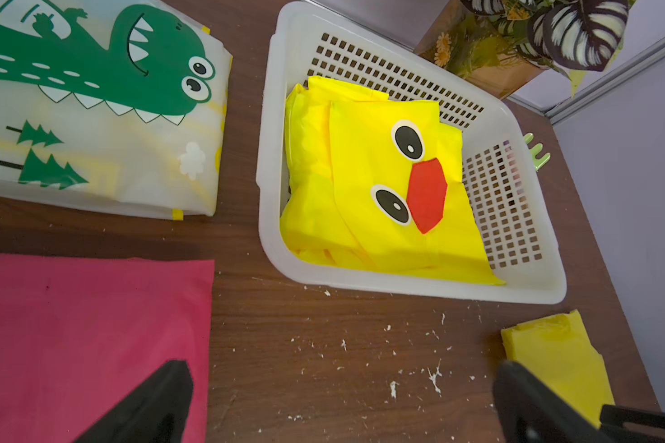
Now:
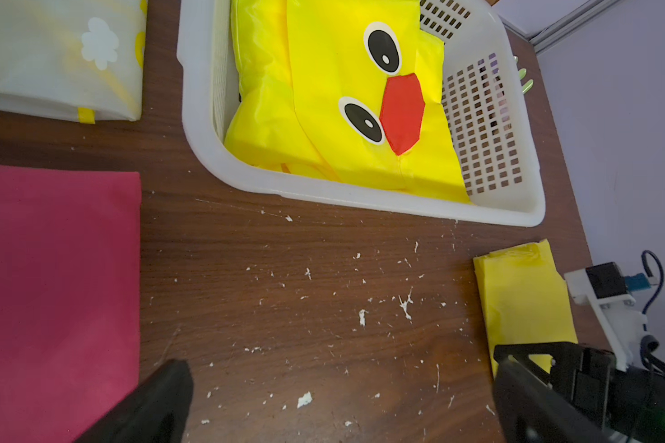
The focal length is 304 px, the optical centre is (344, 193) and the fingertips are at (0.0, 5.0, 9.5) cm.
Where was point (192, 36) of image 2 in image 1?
[267, 164]
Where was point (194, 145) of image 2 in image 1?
[266, 248]
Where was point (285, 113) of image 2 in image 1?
[327, 203]
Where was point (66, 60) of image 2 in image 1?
[169, 175]
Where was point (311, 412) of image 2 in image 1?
out of view
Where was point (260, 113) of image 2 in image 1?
[307, 206]
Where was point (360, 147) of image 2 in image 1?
[390, 229]
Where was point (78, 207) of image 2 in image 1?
[171, 291]
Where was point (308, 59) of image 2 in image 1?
[346, 156]
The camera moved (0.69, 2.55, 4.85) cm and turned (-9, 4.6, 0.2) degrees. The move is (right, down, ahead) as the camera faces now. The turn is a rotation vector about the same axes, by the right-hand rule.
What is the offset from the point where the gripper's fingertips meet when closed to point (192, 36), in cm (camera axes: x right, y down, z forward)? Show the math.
In image 1: (267, 164)
Lens distortion: small, but non-square pixels can throw off triangulation
Depth by eye ≈ 16.4 cm
Right of the camera ≈ -8.2 cm
Down from the camera ≈ -8.0 cm
From the fingertips = (right, down, depth) - fingertips = (-8.2, -8.0, 16.4) - (0.0, 5.0, 9.5) = (-8.2, -13.0, 6.9) cm
If I closed now, would that point be between the fingertips? no
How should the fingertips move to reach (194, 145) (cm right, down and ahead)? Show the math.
In image 1: (266, 248)
Lens distortion: small, but non-square pixels can throw off triangulation
Depth by eye ≈ 15.1 cm
Right of the camera ≈ -7.5 cm
Down from the camera ≈ -2.2 cm
From the fingertips = (right, down, depth) - fingertips = (-7.5, -2.2, 15.1) - (0.0, 5.0, 9.5) = (-7.5, -7.2, 5.6) cm
If I closed now, would that point be between the fingertips? no
